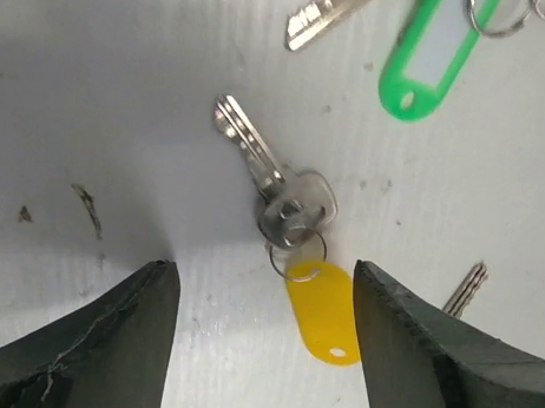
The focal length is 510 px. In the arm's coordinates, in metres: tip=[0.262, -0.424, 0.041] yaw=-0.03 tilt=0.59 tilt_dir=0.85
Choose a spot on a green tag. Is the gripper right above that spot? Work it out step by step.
Green tag: pixel (437, 41)
Going straight down, the gripper lands at: (258, 266)
Error right in the picture ≈ 0.048 m
Error up in the picture ≈ 0.063 m
Picture right, in the arm's axes = (cos(yaw), sin(yaw)) = (cos(-0.03), sin(-0.03)) = (1.000, -0.030)
Picture up, in the arm's axes = (-sin(yaw), cos(yaw)) = (0.030, 1.000)
Move = error right × picture right + error up × picture up = 0.048 × (1.000, -0.030) + 0.063 × (0.030, 1.000) = (0.050, 0.062) m
Goal = tip + move = (0.262, -0.424) + (0.050, 0.062) = (0.312, -0.362) m
Length of the move = √(0.050² + 0.062²) = 0.080 m
Lined up (within 0.02 m)? 0.080 ≥ 0.02, so no
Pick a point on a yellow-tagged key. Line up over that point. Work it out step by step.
Yellow-tagged key: pixel (322, 295)
Going straight down, the gripper lands at: (258, 266)
Error right in the picture ≈ 0.021 m
Error up in the picture ≈ -0.015 m
Picture right, in the arm's axes = (cos(yaw), sin(yaw)) = (cos(-0.03), sin(-0.03)) = (1.000, -0.030)
Picture up, in the arm's axes = (-sin(yaw), cos(yaw)) = (0.030, 1.000)
Move = error right × picture right + error up × picture up = 0.021 × (1.000, -0.030) + (-0.015) × (0.030, 1.000) = (0.021, -0.016) m
Goal = tip + move = (0.262, -0.424) + (0.021, -0.016) = (0.283, -0.440) m
Length of the move = √(0.021² + (-0.016)²) = 0.026 m
Lined up to begin with (within 0.02 m)? 0.026 ≥ 0.02, so no
